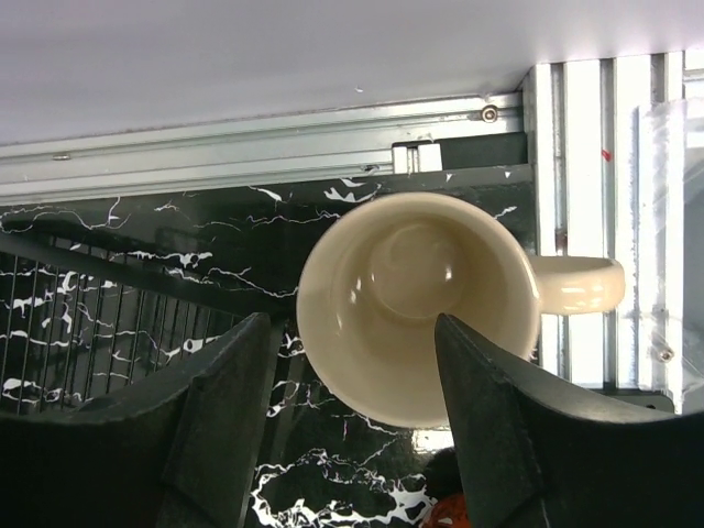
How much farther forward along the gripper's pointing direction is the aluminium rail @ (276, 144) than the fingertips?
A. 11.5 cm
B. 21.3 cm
B.
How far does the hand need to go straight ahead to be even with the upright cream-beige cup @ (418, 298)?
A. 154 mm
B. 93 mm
B.
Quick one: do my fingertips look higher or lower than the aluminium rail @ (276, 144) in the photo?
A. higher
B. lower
B.
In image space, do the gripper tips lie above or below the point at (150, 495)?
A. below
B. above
B.
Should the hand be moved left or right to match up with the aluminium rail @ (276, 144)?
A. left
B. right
A.
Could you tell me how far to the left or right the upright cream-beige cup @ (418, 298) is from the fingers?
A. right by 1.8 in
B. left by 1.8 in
A.
